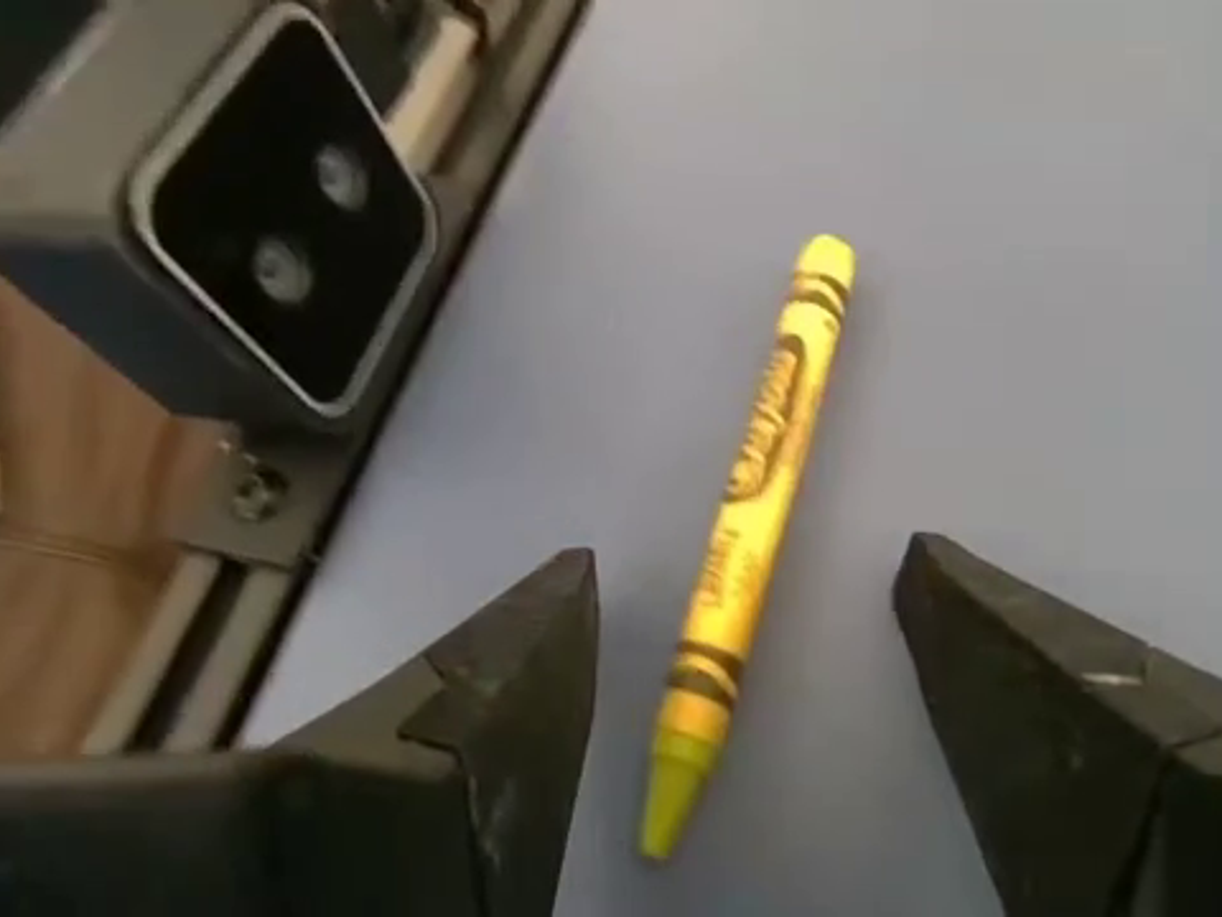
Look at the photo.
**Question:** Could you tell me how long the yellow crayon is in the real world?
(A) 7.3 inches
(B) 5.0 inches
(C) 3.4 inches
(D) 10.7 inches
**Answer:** C

